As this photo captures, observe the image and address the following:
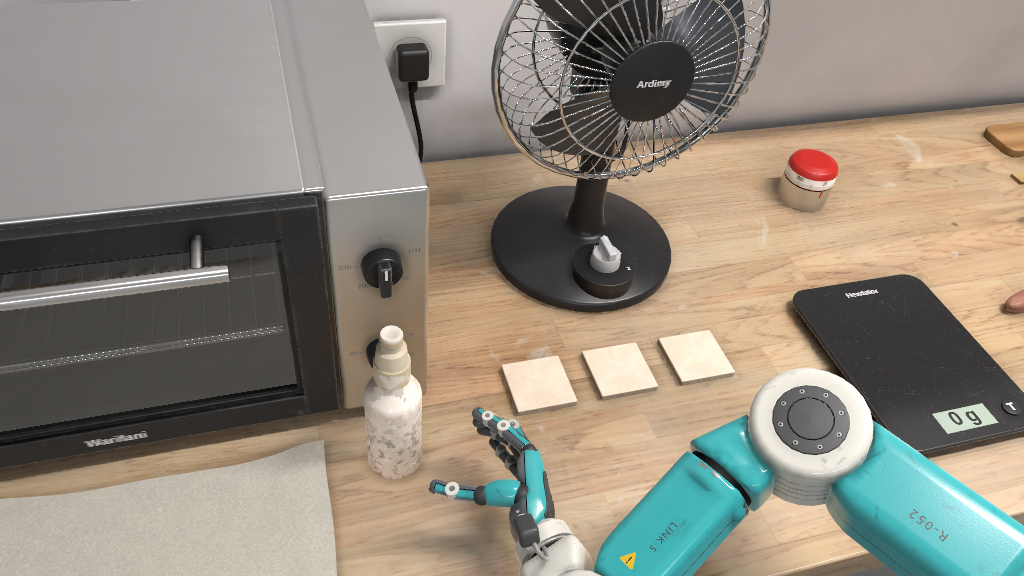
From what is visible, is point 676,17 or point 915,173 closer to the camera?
point 676,17

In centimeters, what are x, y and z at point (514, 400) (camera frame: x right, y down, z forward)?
(0.2, 10.7, 77.7)

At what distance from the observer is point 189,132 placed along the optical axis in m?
0.616

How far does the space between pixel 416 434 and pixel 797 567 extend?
33.8cm

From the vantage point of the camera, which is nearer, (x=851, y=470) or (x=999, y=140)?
(x=851, y=470)

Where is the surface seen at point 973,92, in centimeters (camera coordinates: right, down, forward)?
(71.4, -30.2, 126.7)

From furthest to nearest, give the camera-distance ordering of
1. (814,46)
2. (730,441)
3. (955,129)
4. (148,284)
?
(955,129)
(814,46)
(730,441)
(148,284)

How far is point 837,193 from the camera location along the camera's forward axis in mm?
1077

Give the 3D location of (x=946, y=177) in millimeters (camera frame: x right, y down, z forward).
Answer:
(598, -152, 1126)

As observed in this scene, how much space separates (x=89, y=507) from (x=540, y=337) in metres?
0.435

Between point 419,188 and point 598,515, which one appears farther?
point 598,515

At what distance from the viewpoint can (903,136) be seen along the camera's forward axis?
1.194m

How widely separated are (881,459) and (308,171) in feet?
1.450

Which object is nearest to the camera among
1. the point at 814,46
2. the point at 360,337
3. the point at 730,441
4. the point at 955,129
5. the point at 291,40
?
the point at 730,441

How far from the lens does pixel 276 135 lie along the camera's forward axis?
622mm

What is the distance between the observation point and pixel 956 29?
1166mm

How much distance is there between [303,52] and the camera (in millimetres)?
714

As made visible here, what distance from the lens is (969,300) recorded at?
0.946 meters

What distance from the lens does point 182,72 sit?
26.57 inches

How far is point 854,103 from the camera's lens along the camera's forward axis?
1.211m

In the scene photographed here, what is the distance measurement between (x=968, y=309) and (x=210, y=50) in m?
0.845

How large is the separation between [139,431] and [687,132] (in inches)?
31.85

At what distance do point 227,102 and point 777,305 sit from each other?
0.608 m
